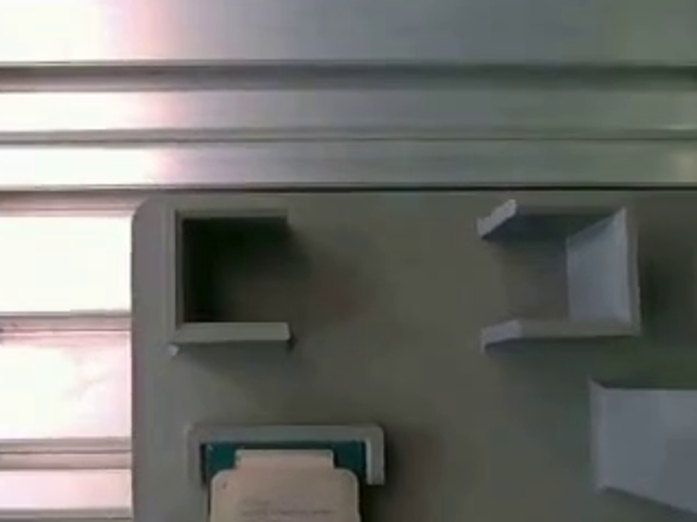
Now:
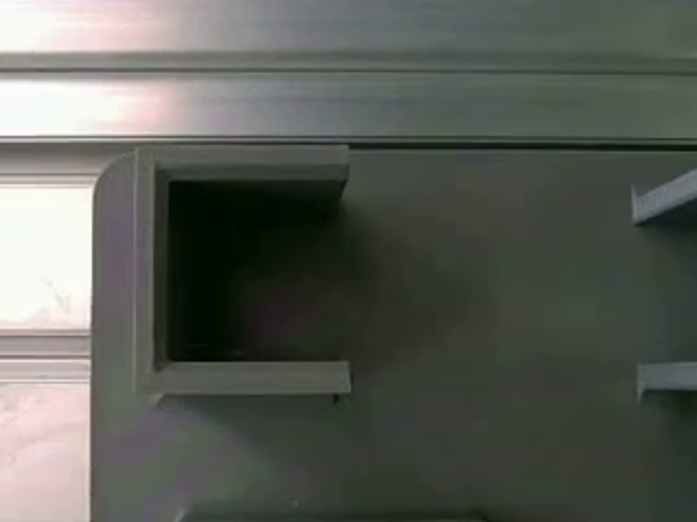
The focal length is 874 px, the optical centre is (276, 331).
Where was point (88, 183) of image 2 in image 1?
[127, 214]
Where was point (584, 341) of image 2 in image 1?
[446, 312]
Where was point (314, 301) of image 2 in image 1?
[273, 289]
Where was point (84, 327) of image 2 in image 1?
[126, 309]
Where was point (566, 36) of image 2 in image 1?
[436, 114]
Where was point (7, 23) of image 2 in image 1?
[71, 111]
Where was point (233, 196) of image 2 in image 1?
[220, 225]
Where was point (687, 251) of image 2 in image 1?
[512, 254]
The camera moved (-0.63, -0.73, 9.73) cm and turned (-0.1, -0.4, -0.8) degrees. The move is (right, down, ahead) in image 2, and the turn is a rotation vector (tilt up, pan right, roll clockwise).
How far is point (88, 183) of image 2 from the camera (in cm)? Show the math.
Same point in image 1: (127, 214)
Lens distortion: small
Corrected for the turn = (127, 214) rotated by (0.1, 0.4, 0.8) degrees = (135, 211)
Parallax in x = 135 - 88 = 47 px
Pixels from centre = 135 - 276 = -141 px
Depth = (focal length * move right - pixels from centre * move ahead) / parallax = (874 * (-0.63) - (-141) * 9.73) / 47 = (-550.62 - (-1371.93)) / 47 = 821.31 / 47 = 17.5 cm
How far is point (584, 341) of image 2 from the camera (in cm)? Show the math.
Same point in image 1: (446, 312)
Lens distortion: small
Corrected for the turn = (446, 312) rotated by (0.1, 0.4, 0.8) degrees = (453, 313)
Parallax in x = 453 - 584 = -131 px
Pixels from centre = 453 - 276 = 177 px
Depth = (focal length * move right - pixels from centre * move ahead) / parallax = (874 * (-0.63) - 177 * 9.73) / (-131) = (-550.62 - 1722.21) / (-131) = -2272.83 / (-131) = 17.3 cm
